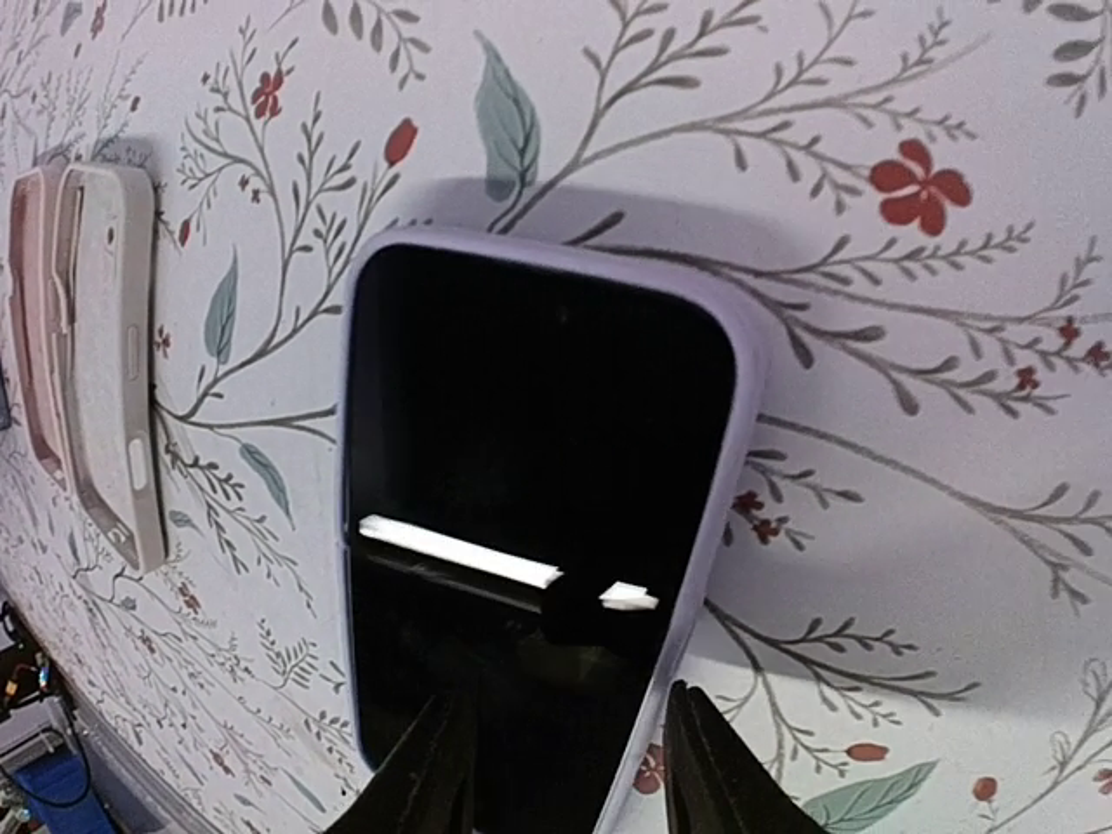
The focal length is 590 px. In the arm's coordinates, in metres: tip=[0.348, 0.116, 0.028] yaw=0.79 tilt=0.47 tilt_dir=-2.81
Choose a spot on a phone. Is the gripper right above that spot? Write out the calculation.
Phone: pixel (549, 409)
Going straight down, the gripper lands at: (584, 689)
Gap right in the image ≈ -0.005 m
Gap up in the image ≈ 0.052 m
Image right, in the arm's axes = (cos(yaw), sin(yaw)) = (cos(0.79), sin(0.79)) = (0.704, 0.710)
Image up, in the arm's axes = (-sin(yaw), cos(yaw)) = (-0.710, 0.704)
Move = gap right × image right + gap up × image up = -0.005 × (0.704, 0.710) + 0.052 × (-0.710, 0.704) = (-0.040, 0.033) m
Goal = tip + move = (0.348, 0.116) + (-0.040, 0.033) = (0.308, 0.149) m
Distance to move = √((-0.040)² + 0.033²) = 0.052 m
Lined up (within 0.02 m)? 0.052 ≥ 0.02, so no
